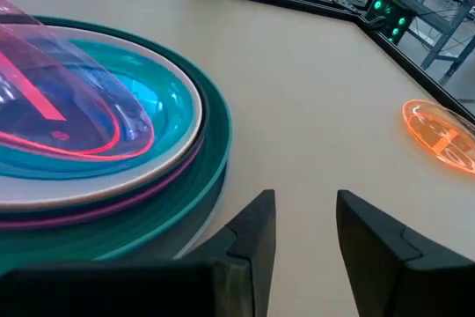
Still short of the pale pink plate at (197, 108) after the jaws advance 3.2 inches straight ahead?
yes
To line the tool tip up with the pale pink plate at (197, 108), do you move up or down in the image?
up
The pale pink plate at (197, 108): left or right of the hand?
left
